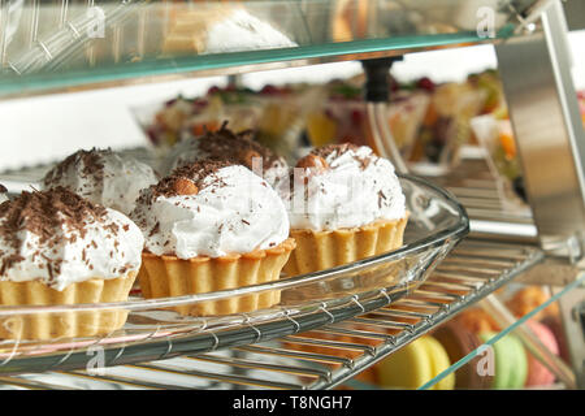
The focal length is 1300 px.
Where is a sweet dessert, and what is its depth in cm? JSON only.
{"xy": [212, 235], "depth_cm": 60.3}
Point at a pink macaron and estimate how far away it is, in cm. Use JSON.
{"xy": [533, 363], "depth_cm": 84.7}
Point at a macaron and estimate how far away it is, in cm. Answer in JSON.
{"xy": [416, 365], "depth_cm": 70.3}
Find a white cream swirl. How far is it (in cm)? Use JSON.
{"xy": [213, 216], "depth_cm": 60.5}
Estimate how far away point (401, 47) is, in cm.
59.7
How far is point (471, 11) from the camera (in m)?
0.654
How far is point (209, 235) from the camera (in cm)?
60.4
